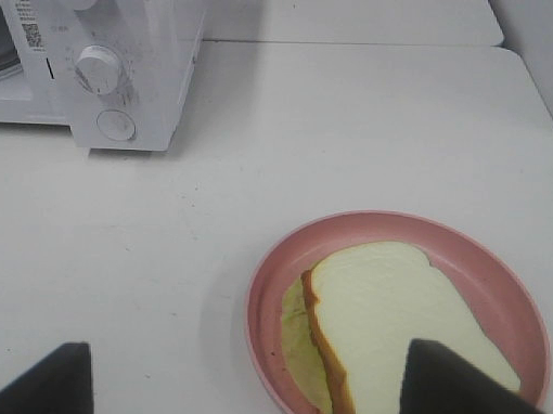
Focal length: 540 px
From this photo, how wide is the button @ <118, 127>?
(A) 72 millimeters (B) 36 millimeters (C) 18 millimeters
B
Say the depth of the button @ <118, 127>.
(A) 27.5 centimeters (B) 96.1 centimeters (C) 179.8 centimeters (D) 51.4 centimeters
D
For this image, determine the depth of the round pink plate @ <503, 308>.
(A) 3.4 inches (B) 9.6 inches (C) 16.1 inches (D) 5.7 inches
C
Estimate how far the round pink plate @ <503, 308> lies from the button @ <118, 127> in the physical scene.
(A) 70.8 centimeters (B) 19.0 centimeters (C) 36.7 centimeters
C
